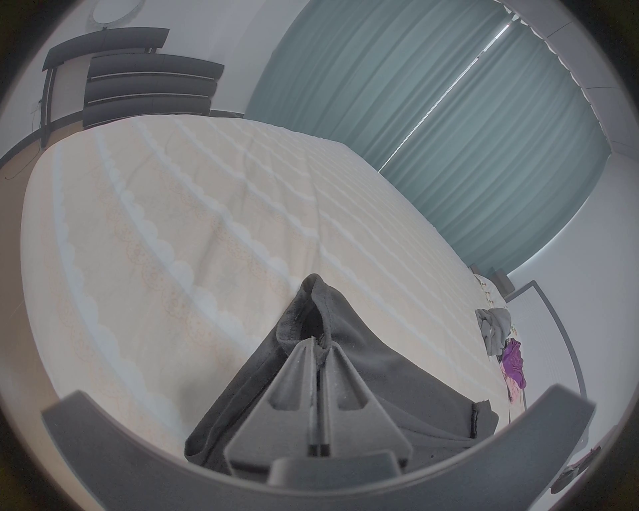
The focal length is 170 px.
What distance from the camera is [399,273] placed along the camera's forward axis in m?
0.33

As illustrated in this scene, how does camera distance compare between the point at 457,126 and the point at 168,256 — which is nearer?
the point at 168,256

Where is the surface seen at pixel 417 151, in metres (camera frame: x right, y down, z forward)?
(0.840, -0.892, 1.212)

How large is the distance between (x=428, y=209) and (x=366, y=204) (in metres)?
1.29

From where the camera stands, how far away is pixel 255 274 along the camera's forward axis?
15.8cm

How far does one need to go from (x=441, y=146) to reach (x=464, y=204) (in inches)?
21.39

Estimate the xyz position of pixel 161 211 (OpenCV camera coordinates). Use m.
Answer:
(-0.157, -0.045, 0.132)

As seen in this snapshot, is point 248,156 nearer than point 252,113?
Yes

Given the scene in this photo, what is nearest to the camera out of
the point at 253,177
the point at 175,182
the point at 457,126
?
the point at 175,182

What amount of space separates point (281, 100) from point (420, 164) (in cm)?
163.0

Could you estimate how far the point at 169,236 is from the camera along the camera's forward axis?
0.12 metres

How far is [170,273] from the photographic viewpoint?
0.11 meters

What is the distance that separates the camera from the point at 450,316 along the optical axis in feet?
1.17

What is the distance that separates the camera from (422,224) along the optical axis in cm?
84.2

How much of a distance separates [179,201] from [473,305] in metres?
0.94

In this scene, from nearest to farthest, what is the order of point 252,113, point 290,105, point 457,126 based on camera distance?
point 457,126 < point 290,105 < point 252,113

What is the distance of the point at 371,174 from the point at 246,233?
87.5 cm

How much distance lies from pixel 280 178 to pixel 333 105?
5.543 ft

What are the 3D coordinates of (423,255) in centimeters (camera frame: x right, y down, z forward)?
(32.5, 0.0, 49.1)

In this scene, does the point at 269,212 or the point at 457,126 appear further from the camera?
the point at 457,126

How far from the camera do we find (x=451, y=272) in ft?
2.03

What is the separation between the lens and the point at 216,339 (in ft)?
0.35

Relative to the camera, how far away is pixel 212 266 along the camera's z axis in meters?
0.14
